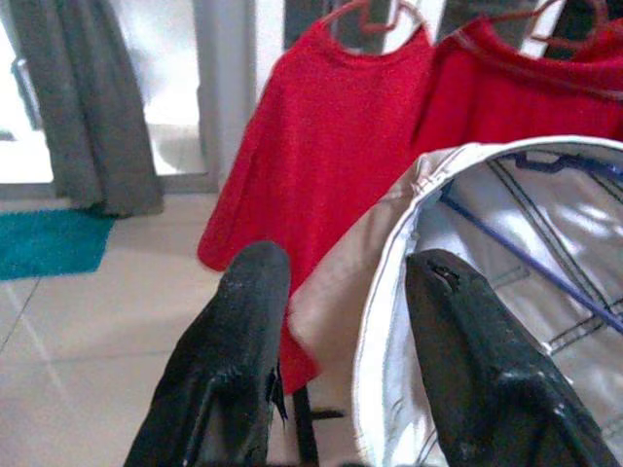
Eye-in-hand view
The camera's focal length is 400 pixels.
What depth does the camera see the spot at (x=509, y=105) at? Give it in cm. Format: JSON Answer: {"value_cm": 56.0}
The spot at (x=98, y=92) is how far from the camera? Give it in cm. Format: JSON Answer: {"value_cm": 108.2}
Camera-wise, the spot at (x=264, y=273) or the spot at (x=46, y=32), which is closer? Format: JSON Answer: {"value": "spot at (x=264, y=273)"}
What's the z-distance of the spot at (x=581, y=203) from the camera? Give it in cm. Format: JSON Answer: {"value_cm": 22.0}
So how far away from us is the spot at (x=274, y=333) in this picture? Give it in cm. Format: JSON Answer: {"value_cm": 7.7}
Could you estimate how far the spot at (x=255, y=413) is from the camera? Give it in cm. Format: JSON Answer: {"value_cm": 6.6}
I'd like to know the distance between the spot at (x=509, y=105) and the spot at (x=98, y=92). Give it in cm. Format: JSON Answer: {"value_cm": 103.5}
